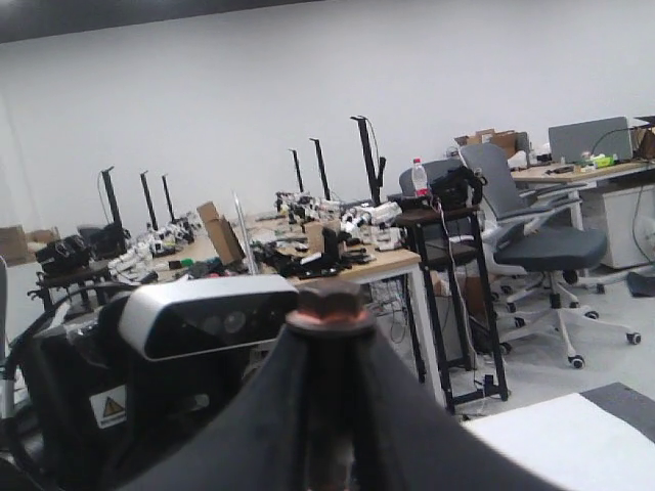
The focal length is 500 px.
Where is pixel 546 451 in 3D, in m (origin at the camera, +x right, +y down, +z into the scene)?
(0.273, 0.287, 0.632)

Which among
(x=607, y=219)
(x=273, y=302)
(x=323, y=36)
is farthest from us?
(x=323, y=36)

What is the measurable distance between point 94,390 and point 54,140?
4181mm

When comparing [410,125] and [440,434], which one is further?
[410,125]

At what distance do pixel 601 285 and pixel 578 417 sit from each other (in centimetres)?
269.7

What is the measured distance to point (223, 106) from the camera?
13.171 feet

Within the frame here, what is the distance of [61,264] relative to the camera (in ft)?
9.041

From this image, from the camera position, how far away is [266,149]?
4098mm

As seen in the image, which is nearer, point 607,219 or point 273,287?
point 273,287

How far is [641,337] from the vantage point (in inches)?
93.50

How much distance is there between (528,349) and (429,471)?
2674 mm

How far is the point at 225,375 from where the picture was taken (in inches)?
8.21

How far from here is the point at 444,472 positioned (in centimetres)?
6.3

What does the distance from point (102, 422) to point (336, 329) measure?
0.164m

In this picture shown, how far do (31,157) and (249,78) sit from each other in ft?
5.763

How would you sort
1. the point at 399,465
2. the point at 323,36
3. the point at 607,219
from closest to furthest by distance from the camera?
the point at 399,465 → the point at 607,219 → the point at 323,36

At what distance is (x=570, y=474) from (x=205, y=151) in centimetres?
375.7

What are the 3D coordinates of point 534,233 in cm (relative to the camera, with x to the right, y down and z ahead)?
(112.3, 6.4, 273.4)

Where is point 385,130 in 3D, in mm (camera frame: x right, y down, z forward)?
(490, -779, 4262)

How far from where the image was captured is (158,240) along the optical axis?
2.774 m

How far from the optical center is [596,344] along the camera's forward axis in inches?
93.95

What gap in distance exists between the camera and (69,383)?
21.7 centimetres

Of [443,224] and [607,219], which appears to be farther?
[607,219]
